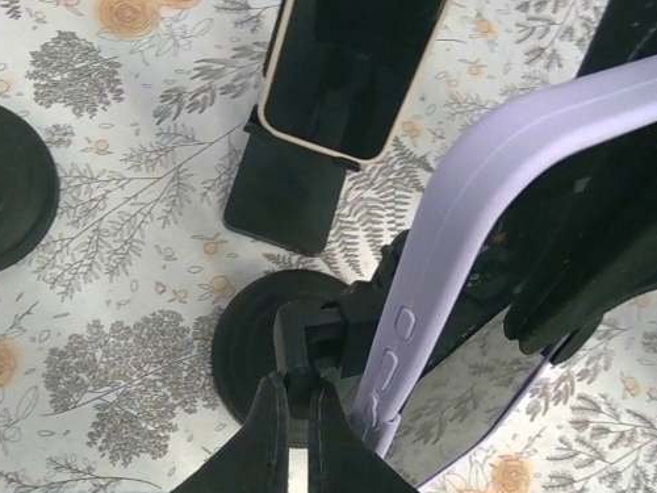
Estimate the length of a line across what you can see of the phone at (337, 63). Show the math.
Real span: about 7.4 cm
Endpoints: (272, 45), (411, 84)
Span in pixels = sqrt((411 - 272)^2 + (84 - 45)^2) = 144 px
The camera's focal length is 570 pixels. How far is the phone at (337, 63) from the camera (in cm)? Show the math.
Depth = focal length * real span / span in pixels = 570 * 7.4 / 144 = 29.3 cm
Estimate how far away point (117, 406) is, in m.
0.334
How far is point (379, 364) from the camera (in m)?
0.111
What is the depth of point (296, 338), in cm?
14.0
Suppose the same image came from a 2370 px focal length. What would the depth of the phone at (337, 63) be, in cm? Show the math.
Depth = focal length * real span / span in pixels = 2370 * 7.4 / 144 = 121.8 cm
